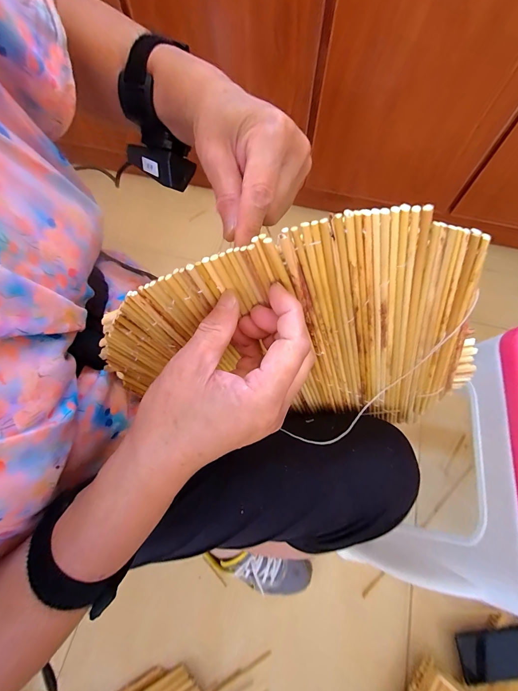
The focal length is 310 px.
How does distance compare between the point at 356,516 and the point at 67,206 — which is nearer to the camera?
the point at 67,206

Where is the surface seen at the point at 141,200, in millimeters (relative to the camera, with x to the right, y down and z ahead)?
(-457, -564, 1218)

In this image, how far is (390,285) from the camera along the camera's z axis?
202 mm

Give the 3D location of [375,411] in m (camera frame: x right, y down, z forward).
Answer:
(0.128, 0.072, 0.343)

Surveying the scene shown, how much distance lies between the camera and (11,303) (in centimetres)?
17.8

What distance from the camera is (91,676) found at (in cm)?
59.5

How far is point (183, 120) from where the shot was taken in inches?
9.98

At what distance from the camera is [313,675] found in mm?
558

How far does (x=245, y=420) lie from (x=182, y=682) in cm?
68.0

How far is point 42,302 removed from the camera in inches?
7.67

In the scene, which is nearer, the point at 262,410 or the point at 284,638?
the point at 262,410

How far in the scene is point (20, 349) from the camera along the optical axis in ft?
0.635

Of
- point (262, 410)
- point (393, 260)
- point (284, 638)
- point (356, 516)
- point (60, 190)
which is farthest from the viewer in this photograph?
point (284, 638)

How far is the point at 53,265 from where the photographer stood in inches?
8.21

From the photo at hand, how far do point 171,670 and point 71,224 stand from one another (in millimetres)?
744

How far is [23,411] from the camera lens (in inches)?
7.49

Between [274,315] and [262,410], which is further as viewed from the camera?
[274,315]

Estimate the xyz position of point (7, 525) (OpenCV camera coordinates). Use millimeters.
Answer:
(-159, 114, 198)

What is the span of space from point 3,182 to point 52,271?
0.175 feet

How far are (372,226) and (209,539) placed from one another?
306 millimetres

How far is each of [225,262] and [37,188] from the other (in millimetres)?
137

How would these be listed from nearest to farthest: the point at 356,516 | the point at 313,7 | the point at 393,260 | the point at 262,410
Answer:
the point at 262,410 → the point at 393,260 → the point at 356,516 → the point at 313,7

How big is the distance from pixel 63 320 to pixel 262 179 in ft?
0.526
